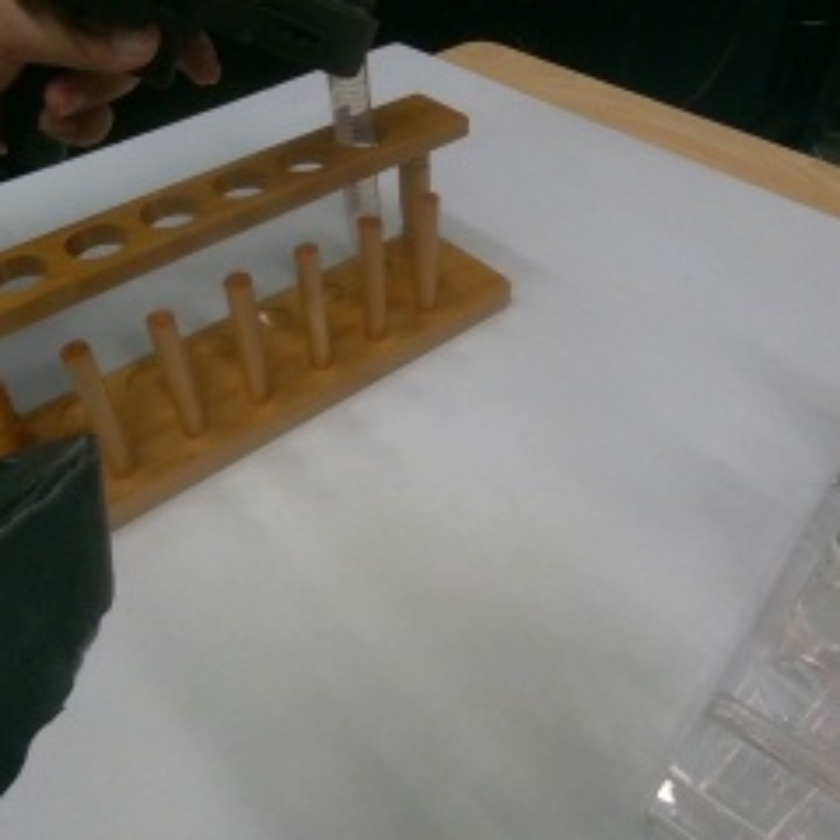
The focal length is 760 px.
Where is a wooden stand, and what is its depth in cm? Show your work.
Location: (229, 383)
Endpoints: (157, 194), (256, 444)
Size in pixels = sqrt((256 - 157)**2 + (444 - 194)**2) = 269 px
True size ~ 10.3 cm
Depth = focal length * true size / size in pixels = 760 * 10.3 / 269 = 29.1 cm
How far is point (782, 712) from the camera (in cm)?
16.1
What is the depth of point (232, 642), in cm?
25.2
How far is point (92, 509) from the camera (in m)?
0.080
